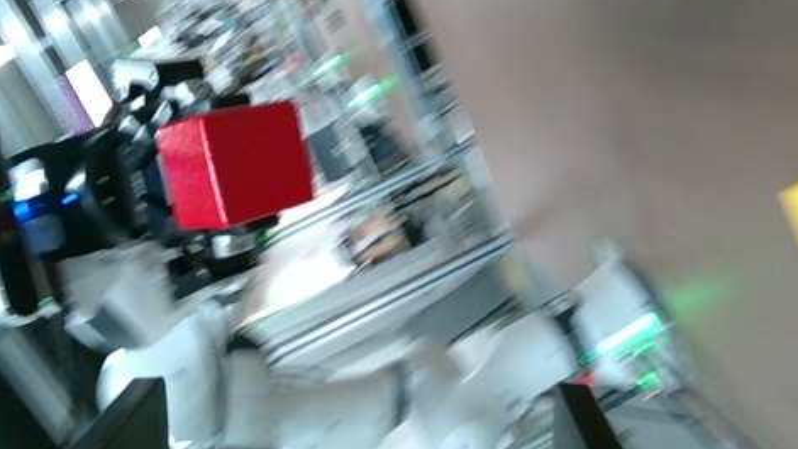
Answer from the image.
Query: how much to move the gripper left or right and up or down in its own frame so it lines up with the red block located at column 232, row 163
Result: 2.5 inches left, then 1.7 inches up
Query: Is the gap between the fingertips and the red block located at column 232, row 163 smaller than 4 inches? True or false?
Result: False
